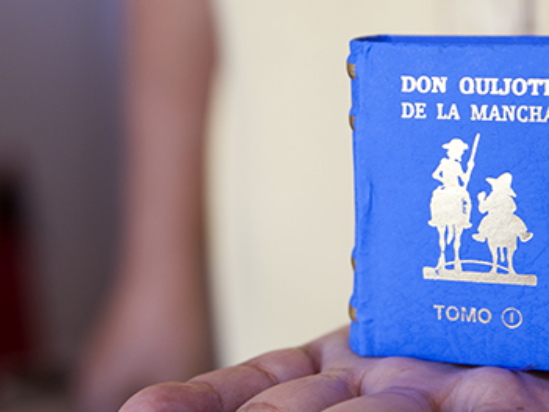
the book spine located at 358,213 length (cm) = 6.2
